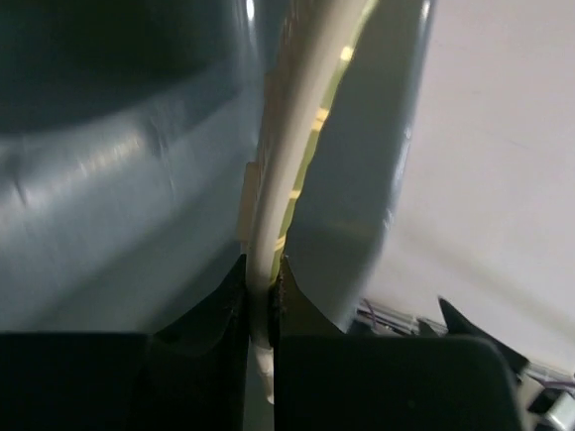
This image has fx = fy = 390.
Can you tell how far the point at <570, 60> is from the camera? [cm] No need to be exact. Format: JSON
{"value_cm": 55}
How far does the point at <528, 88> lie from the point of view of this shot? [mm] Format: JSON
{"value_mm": 598}
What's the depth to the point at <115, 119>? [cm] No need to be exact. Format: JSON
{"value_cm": 23}
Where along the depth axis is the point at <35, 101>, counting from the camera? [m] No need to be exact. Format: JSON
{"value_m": 0.18}
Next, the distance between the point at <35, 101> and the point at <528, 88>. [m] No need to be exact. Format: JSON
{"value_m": 0.66}
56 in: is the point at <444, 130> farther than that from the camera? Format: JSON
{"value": false}
